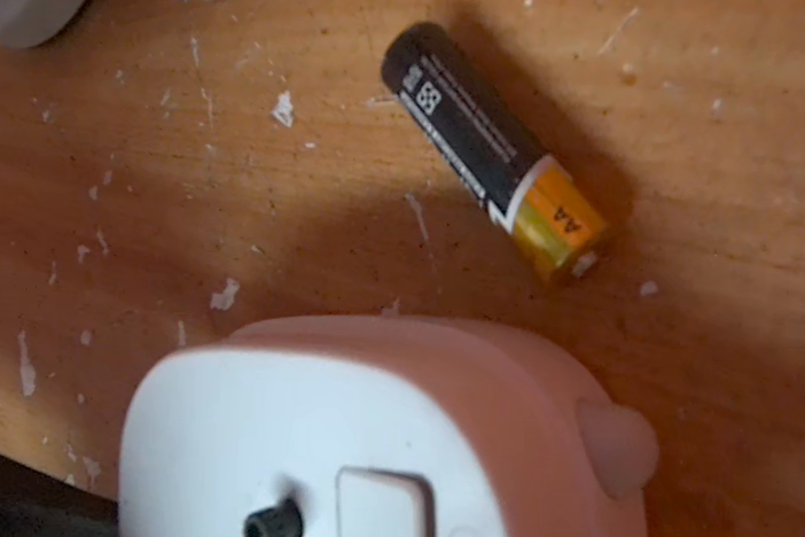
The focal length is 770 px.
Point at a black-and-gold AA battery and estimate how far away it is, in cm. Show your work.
Location: (520, 181)
Edge pixels: (399, 37), (589, 268)
Size in the image = sqrt((589 - 399)^2 + (268 - 37)^2) = 299 px
Actual size ≈ 4.9 cm
Distance = focal length * actual size / size in the image = 770 * 4.9 / 299 = 12.6 cm
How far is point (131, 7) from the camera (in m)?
0.201
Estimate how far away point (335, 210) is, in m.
0.161
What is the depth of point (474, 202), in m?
0.141
